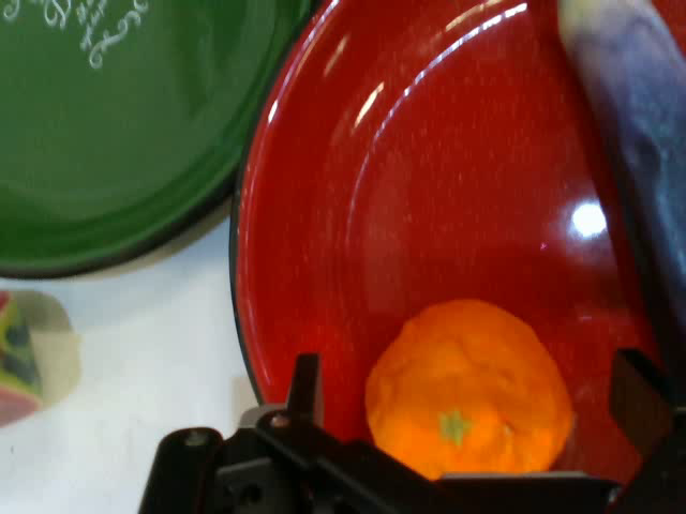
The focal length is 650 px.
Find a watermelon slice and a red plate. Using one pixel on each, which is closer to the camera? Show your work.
Watermelon slice: pixel (19, 379), depth: about 21.1 cm
Red plate: pixel (427, 166), depth: about 23.5 cm
Depths: 21.1 < 23.5
Answer: watermelon slice
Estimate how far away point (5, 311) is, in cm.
21.9
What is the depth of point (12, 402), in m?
0.216
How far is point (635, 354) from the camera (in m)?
0.162
